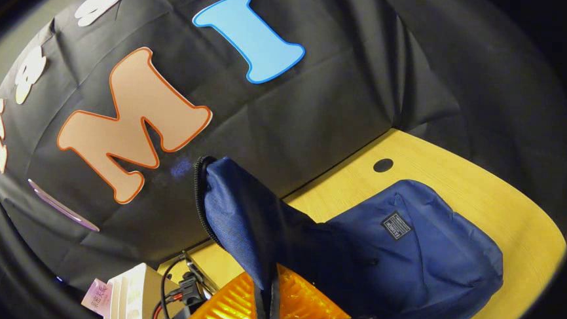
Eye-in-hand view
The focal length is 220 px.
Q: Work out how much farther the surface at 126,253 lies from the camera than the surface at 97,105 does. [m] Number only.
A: 0.159
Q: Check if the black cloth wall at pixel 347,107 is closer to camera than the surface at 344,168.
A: yes
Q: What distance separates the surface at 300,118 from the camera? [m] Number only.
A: 0.338
